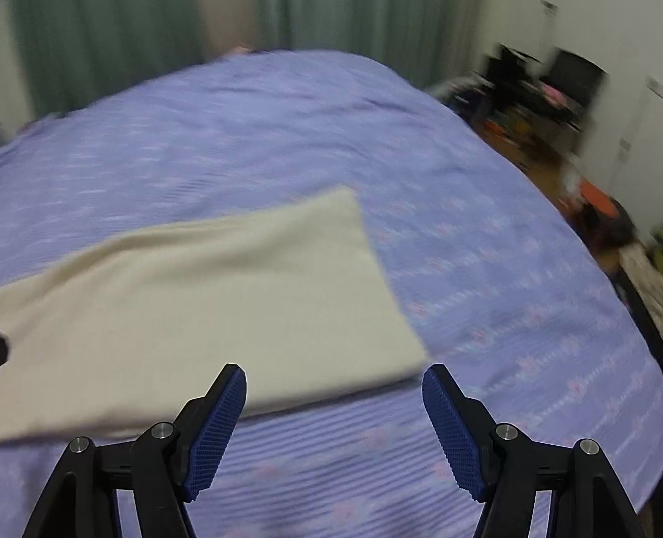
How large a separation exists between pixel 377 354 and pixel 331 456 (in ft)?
0.324

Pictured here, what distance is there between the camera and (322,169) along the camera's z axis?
46.0 centimetres

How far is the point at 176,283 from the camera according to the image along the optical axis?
312mm

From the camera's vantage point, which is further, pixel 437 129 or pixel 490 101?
pixel 490 101

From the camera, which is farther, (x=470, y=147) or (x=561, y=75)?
(x=561, y=75)

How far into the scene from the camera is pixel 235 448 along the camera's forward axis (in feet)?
0.704

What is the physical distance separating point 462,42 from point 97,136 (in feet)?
8.097

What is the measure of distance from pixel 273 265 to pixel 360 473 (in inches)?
8.74

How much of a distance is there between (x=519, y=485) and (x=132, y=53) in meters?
2.391

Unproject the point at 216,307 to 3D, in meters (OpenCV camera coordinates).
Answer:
(-0.114, 0.038, 0.295)

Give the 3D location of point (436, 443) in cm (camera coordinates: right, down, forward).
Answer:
(8.7, 14.4, 22.1)

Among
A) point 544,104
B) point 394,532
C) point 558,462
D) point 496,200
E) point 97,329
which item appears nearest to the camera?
point 558,462

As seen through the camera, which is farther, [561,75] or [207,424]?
[561,75]

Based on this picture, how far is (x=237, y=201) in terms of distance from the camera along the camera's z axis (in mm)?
407

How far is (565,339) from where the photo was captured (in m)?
0.289

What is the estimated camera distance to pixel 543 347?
282 mm

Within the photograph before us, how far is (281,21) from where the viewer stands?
4.927ft

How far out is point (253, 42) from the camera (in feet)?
5.178

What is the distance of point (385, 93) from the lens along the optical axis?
727mm

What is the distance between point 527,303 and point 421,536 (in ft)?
0.911

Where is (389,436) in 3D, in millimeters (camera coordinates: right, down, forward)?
(47, 135, 225)

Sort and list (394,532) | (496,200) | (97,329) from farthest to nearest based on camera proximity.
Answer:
(496,200), (97,329), (394,532)

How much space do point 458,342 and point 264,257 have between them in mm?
222
